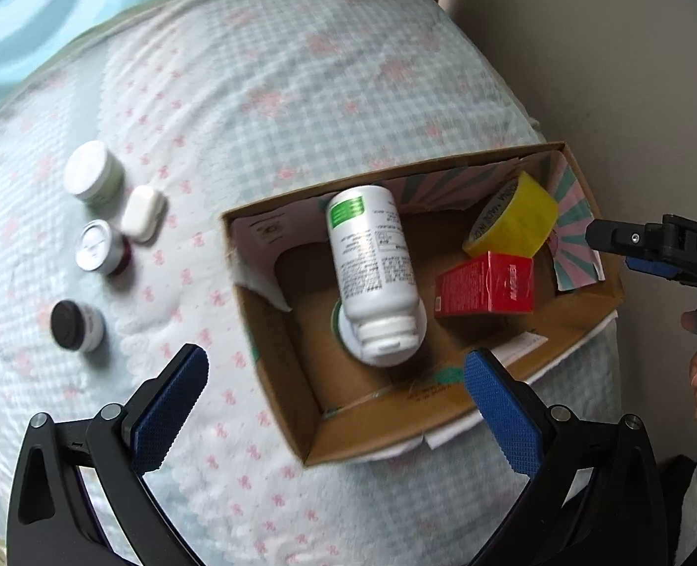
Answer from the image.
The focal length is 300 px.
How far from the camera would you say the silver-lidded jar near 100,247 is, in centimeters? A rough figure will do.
22 cm

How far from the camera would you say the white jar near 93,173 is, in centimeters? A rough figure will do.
22 cm

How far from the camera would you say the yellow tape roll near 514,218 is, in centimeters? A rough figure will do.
21 cm

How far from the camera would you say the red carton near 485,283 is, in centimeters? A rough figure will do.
19 cm

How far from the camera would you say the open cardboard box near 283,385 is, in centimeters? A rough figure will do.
19 cm

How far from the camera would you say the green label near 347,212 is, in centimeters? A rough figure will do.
19 cm

